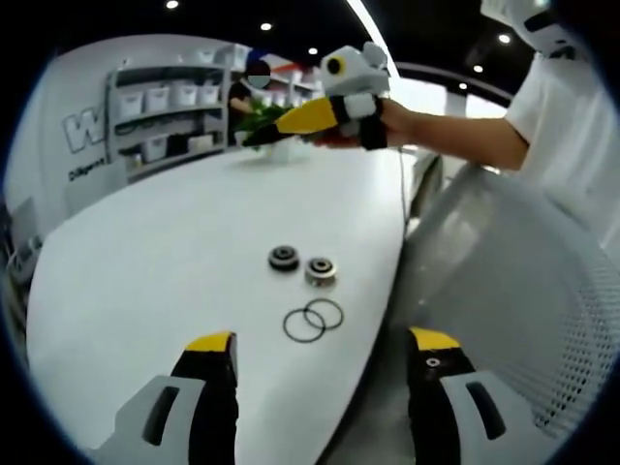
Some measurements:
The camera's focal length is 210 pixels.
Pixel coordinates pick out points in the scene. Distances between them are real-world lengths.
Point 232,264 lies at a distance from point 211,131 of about 2941 millimetres.
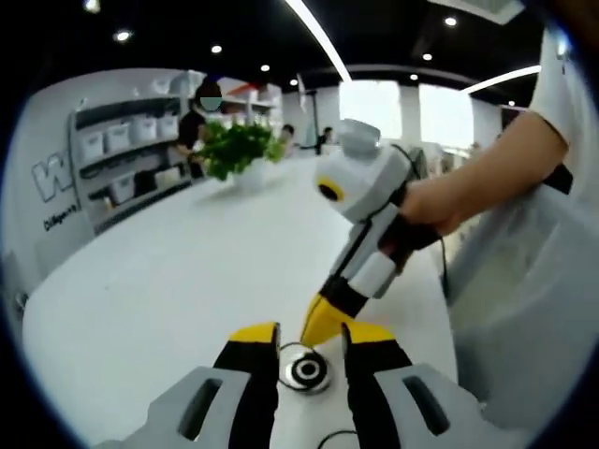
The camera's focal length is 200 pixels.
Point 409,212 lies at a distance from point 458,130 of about 5479 millimetres.
